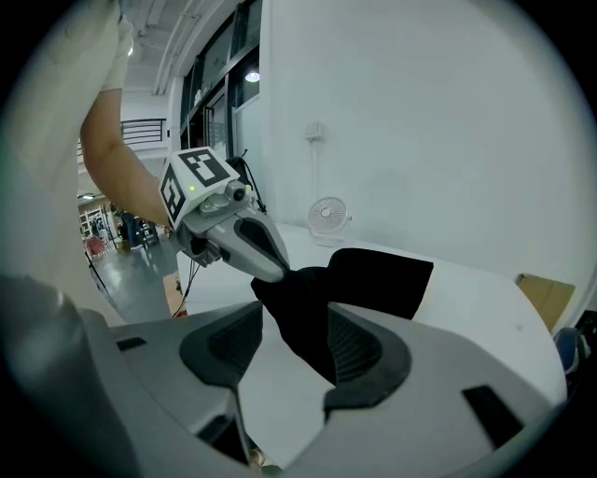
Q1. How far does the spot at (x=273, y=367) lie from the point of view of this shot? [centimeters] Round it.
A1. 15 centimeters

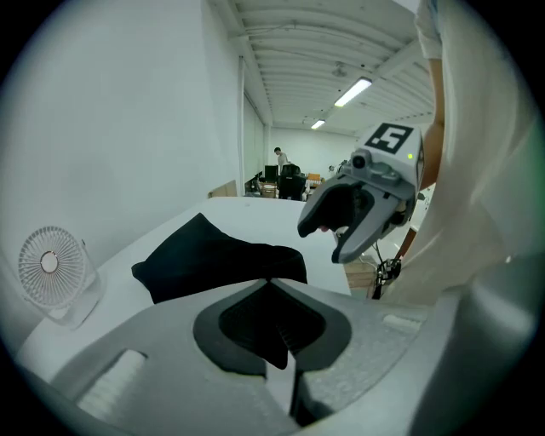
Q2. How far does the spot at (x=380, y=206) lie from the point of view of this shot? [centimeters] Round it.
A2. 11 centimeters

